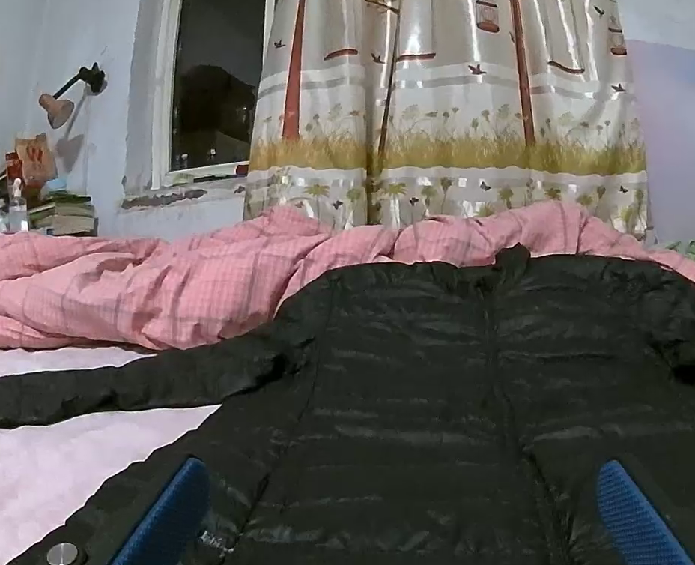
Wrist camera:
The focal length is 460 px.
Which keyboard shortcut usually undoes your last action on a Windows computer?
Ctrl+Z
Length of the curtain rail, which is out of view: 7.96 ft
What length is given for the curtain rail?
7.96 ft
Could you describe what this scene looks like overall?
A dark quilted jacket is spread out on a bed, in front of a bunched-up pink checked cover. Behind the bed are a window, a patterned curtain and a wall-mounted lamp, with some books stacked at the left. Two blue gripper fingers reach in from the bottom of the view.
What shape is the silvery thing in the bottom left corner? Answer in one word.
Round
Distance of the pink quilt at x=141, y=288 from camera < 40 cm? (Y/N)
N
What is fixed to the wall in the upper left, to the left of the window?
A wall-mounted lamp
